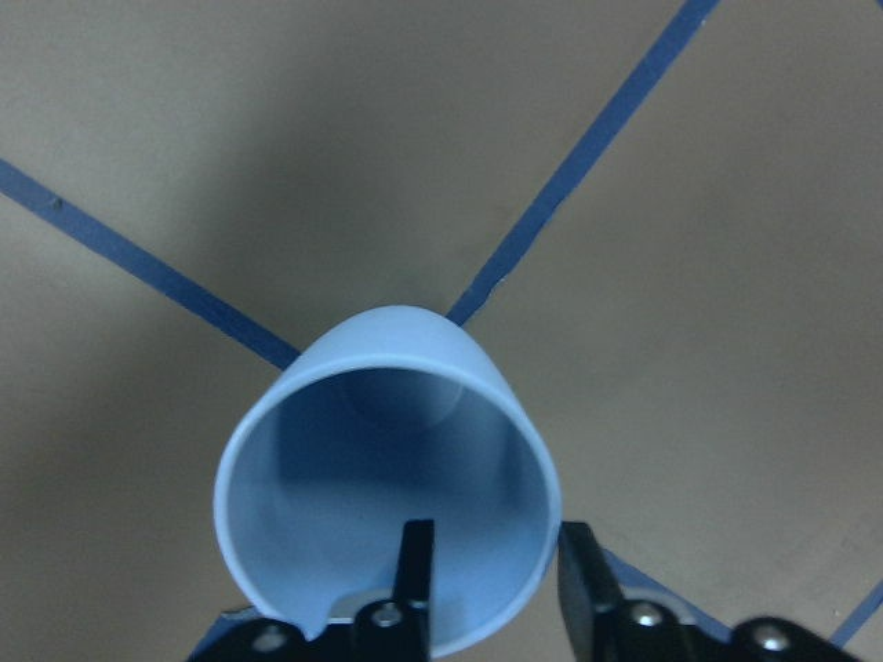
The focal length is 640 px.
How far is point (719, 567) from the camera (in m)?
0.285
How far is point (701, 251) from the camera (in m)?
0.249
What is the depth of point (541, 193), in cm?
23.7
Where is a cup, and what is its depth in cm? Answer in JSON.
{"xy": [393, 424], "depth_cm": 25.0}
